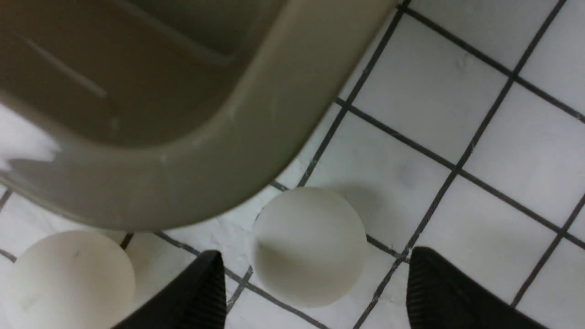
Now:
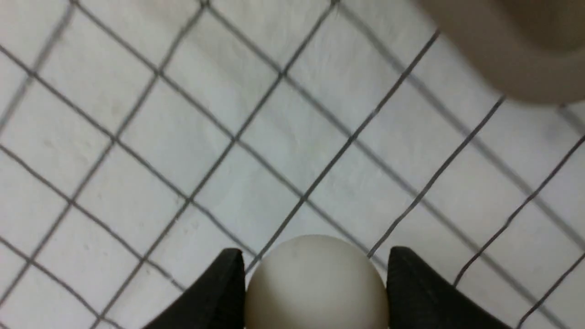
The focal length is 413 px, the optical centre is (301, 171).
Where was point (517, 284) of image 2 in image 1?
out of view
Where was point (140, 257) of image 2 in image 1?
out of view
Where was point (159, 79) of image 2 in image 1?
out of view
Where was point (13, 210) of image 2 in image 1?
out of view
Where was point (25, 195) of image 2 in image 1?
out of view
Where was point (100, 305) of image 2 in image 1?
out of view
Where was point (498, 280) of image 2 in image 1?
out of view
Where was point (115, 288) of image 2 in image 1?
out of view
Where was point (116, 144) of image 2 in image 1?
out of view
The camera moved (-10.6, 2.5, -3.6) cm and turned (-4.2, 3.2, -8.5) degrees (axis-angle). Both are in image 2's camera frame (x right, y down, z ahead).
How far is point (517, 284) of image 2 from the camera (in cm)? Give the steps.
In image 1: out of view, so can't triangulate
Estimated depth ≈ 21.9 cm
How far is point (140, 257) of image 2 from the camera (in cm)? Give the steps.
In image 1: out of view, so can't triangulate
Estimated depth ≈ 20.9 cm
